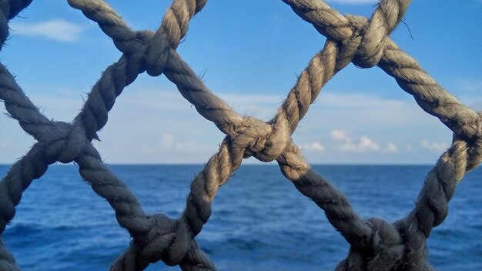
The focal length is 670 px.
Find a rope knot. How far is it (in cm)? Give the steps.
Position in the image: (262, 138)
Edge pixels: (231, 137), (289, 138)
Apparent span = √((289 - 231)² + (138 - 137)²) = 58 px
Real span ≈ 5.0 cm
Distance = focal length · real span / apparent span = 670 · 5.0 / 58 = 57.8 cm
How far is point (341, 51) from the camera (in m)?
0.590
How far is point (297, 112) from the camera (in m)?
0.586
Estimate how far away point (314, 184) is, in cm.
58.6
